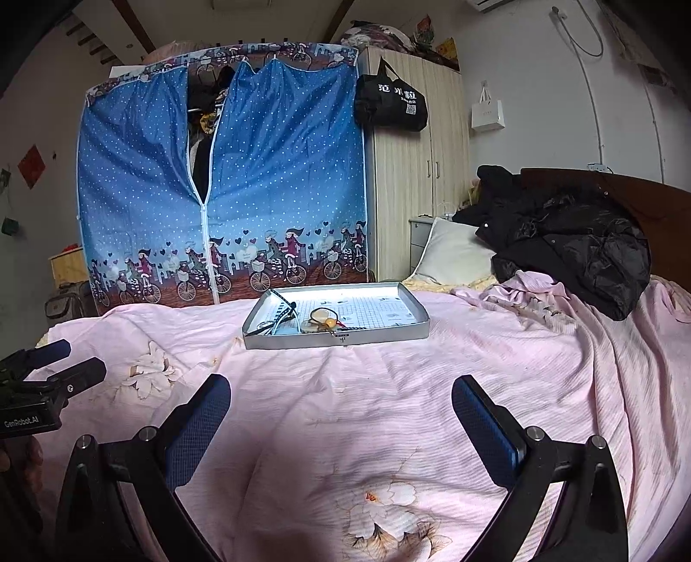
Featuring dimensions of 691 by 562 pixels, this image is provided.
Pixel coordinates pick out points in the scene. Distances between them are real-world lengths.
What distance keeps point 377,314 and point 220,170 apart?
0.992m

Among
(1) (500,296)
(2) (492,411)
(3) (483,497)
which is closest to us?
(2) (492,411)

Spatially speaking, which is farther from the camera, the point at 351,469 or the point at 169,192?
the point at 169,192

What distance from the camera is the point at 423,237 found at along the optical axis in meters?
1.317

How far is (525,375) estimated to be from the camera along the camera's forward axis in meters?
0.309

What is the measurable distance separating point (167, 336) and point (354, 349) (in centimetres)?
41.5

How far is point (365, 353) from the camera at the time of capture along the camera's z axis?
1.469 ft

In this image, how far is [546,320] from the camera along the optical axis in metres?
0.423

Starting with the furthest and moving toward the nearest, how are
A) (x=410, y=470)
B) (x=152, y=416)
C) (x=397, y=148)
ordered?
(x=397, y=148)
(x=152, y=416)
(x=410, y=470)

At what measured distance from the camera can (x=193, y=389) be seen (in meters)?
0.356

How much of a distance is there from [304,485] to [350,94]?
1.476 meters

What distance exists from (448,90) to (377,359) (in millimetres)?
1730

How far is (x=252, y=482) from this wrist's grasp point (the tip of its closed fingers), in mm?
177

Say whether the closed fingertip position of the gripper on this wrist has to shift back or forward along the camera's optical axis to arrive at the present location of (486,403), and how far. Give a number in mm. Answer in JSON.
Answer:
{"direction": "back", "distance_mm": 50}

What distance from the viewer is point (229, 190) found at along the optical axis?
104.5 centimetres

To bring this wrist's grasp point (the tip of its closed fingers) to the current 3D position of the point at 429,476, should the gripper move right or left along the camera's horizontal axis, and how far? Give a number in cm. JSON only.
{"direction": "right", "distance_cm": 8.6}

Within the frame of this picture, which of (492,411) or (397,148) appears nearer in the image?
(492,411)

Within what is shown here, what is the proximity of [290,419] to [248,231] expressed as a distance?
100.0 cm

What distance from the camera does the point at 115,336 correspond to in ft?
1.498

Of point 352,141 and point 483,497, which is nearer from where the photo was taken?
point 483,497

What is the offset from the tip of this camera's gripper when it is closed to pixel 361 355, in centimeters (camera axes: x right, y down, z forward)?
(3.3, 5.5, 31.5)

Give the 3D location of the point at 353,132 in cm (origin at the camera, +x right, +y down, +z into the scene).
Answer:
(6.0, -82.9, 111.6)

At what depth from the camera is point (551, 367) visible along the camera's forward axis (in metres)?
0.301

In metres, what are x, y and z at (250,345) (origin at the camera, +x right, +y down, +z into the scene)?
(-0.167, 0.080, 0.467)

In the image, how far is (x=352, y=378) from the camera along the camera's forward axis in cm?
38.8

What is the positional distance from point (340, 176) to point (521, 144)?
3.371 ft

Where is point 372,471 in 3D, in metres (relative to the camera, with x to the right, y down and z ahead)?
(0.030, 0.167, 0.222)
